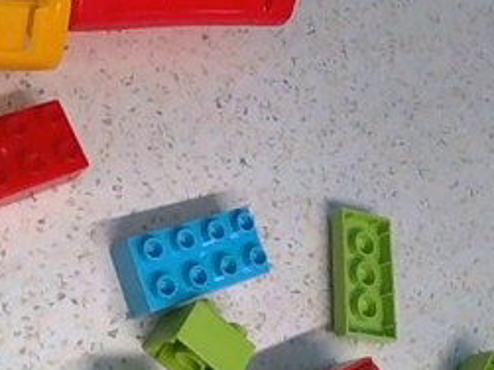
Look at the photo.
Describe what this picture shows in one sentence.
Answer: Several colourful plastic toy building bricks are scattered on a pale speckled surface, with red and yellow plastic parts at the top left edge.
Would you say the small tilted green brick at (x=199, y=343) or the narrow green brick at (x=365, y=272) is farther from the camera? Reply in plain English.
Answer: The narrow green brick is further.
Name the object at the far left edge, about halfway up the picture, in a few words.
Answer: a red toy building brick
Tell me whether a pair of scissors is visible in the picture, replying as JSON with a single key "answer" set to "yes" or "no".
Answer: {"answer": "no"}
